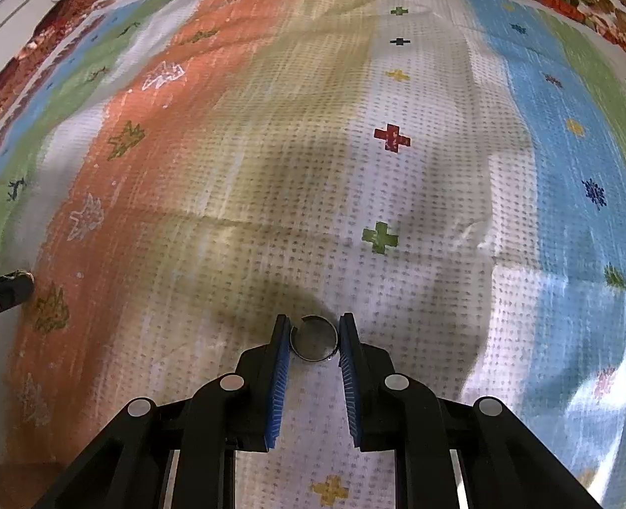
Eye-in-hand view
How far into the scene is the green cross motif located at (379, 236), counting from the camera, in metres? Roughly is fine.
0.14 m.

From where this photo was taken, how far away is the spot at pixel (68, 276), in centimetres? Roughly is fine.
15 cm.

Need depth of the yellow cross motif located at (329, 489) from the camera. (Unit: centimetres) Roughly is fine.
10 cm.

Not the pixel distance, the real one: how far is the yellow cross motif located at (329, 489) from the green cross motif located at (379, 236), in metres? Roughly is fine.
0.11 m.

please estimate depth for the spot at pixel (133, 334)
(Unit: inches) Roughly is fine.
5 in.

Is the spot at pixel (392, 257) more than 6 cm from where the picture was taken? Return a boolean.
True

